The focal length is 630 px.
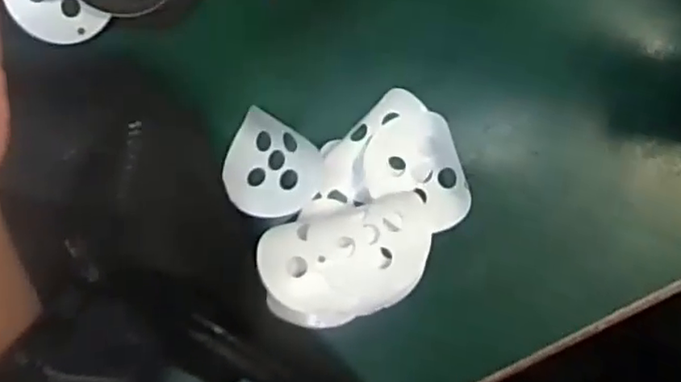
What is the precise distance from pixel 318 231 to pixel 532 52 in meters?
0.144

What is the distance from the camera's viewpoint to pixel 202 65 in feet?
1.103

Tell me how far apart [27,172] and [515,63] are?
0.244m

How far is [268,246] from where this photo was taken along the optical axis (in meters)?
0.310

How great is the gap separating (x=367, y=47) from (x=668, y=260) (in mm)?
192

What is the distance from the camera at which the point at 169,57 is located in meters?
0.328

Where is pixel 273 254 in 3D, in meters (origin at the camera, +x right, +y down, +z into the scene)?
(-0.033, 0.031, 0.311)

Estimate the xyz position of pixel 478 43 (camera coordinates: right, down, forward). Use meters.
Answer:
(0.074, -0.078, 0.334)

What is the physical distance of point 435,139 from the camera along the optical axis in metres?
0.321

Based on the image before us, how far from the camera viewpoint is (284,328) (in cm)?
32.4

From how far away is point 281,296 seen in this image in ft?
1.036

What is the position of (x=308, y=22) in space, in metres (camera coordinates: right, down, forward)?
(-0.017, -0.092, 0.343)

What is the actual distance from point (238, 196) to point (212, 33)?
8.9cm

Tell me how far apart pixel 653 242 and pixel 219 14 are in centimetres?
25.4

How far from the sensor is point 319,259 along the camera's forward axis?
0.316m

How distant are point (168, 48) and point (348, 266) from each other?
0.147 meters

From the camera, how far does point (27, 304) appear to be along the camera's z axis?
0.227m

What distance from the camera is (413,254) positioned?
0.316m
